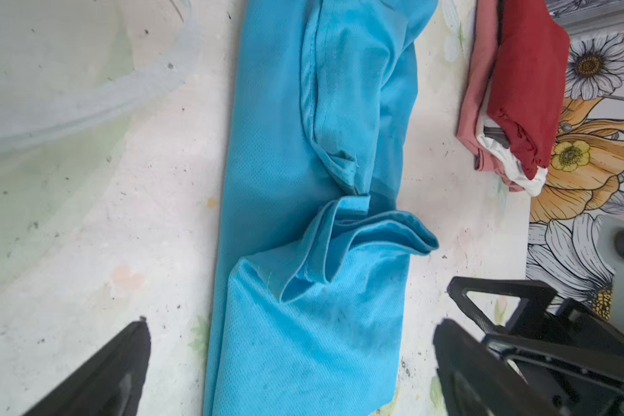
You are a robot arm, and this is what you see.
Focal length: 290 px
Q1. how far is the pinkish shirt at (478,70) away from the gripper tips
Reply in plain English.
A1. From the end effector fingertips to the pinkish shirt at (478,70) it is 40.3 cm.

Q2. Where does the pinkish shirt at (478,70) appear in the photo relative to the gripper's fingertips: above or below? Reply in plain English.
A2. In the photo, the pinkish shirt at (478,70) is above the gripper's fingertips.

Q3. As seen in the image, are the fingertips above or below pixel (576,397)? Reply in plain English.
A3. The fingertips appear above pixel (576,397) in the image.

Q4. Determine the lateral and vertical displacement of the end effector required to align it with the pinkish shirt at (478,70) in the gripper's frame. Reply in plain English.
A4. The in-plane displacement from the gripper axis to the pinkish shirt at (478,70) amounts to 24.0 cm to the right and 3.0 cm up.

